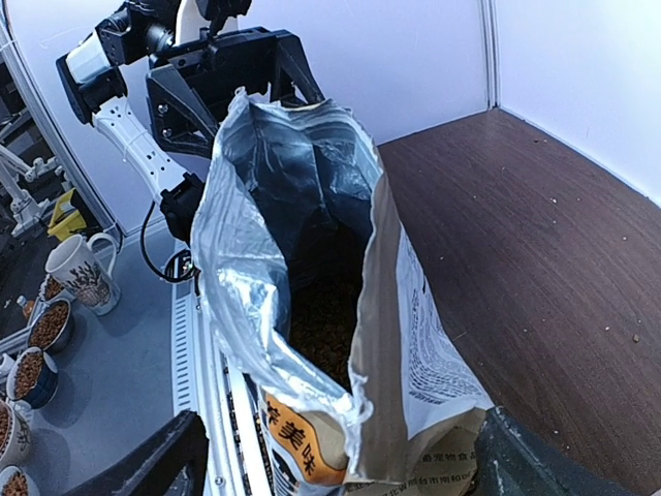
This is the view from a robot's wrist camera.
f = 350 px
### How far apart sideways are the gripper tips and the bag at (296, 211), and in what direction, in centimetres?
left by 2.9 centimeters

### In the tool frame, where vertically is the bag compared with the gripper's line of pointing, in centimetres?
up by 1.2 centimeters

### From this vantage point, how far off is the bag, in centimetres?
24.1 centimeters

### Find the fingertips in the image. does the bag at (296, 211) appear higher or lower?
higher

